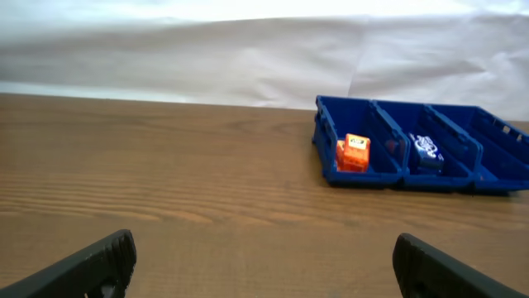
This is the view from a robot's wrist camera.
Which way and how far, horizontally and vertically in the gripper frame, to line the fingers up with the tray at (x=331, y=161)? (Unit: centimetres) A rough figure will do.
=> 9 cm to the right, 11 cm down.
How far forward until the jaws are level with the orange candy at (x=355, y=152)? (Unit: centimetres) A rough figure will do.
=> 29 cm.
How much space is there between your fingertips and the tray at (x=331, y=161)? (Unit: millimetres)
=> 307 mm.
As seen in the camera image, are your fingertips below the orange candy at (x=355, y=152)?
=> Yes.
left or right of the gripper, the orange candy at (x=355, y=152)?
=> Right.
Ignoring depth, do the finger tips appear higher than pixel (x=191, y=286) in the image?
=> Yes.
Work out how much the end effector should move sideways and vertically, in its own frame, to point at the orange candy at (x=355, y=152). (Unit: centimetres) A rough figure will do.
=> 12 cm to the right, 10 cm down.
